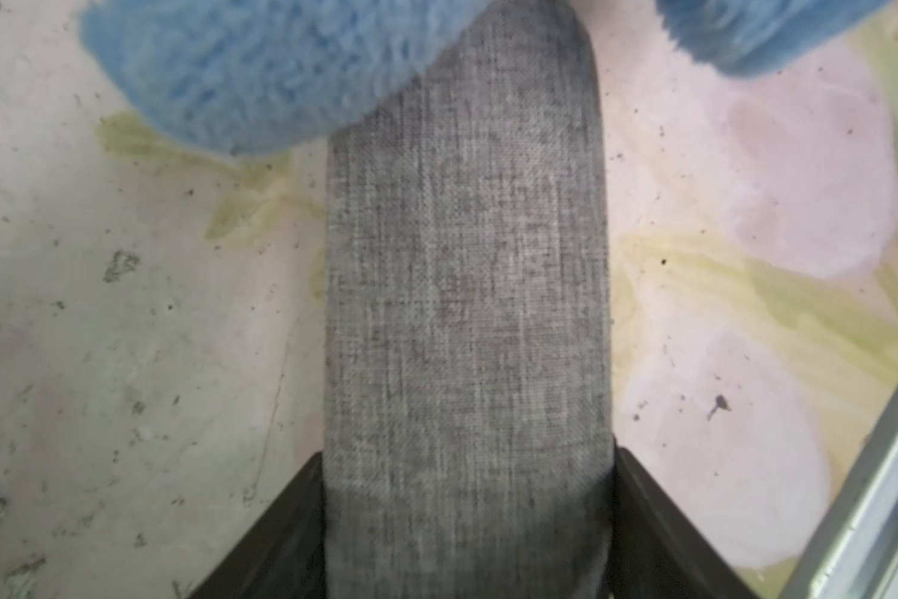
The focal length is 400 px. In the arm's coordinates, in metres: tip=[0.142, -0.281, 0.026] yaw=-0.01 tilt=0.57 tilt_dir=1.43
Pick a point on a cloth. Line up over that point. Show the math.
Cloth: pixel (468, 463)
Going straight down, the gripper lands at: (472, 476)
Offset right in the picture ~ -0.002 m
Offset up in the picture ~ 0.009 m
Picture right, in the arm's axes = (cos(yaw), sin(yaw)) = (cos(-0.01), sin(-0.01)) = (1.000, -0.010)
Picture up, in the arm's axes = (-sin(yaw), cos(yaw)) = (0.010, 1.000)
Move = offset right * picture right + offset up * picture up = -0.002 * (1.000, -0.010) + 0.009 * (0.010, 1.000) = (-0.002, 0.009) m
New position = tip + move = (0.142, -0.281) + (-0.002, 0.009) = (0.140, -0.272) m
Length of the move = sqrt((-0.002)**2 + 0.009**2) = 0.009 m
Already lined up (within 0.02 m)? 0.009 < 0.02, so yes
